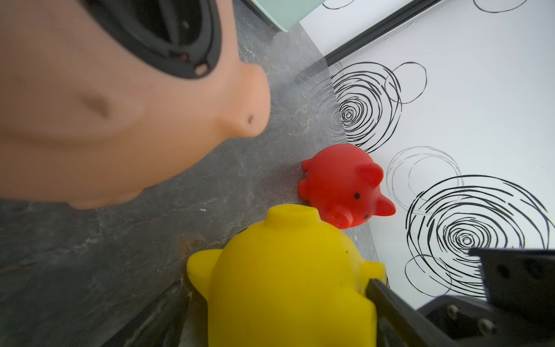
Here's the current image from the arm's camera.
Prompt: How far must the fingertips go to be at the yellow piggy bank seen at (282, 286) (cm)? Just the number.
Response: 1.4

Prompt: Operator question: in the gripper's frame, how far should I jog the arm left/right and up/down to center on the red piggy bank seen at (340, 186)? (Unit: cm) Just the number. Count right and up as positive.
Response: (8.0, -3.3)

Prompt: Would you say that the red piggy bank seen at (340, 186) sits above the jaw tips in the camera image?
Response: yes

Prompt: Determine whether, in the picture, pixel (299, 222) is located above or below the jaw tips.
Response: above

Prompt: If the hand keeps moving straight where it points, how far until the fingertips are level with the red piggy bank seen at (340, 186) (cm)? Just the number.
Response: 14.8

